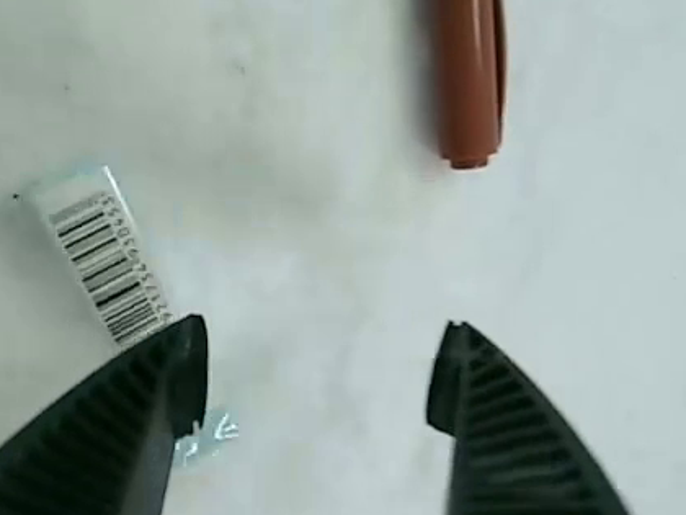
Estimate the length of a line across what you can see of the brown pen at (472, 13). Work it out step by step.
Physical size: about 1.8 cm
Opposite edges: (427, 17), (504, 11)
Size in the image = sqrt((504 - 427)^2 + (17 - 11)^2) = 77 px
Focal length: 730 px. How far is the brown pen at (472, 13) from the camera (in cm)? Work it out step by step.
Distance = focal length * physical size / size in the image = 730 * 1.8 / 77 = 17.1 cm
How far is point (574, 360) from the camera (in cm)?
19.1
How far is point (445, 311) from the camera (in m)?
0.180
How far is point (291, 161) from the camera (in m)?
0.165
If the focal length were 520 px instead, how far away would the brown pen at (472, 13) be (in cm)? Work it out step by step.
Distance = focal length * physical size / size in the image = 520 * 1.8 / 77 = 12.2 cm
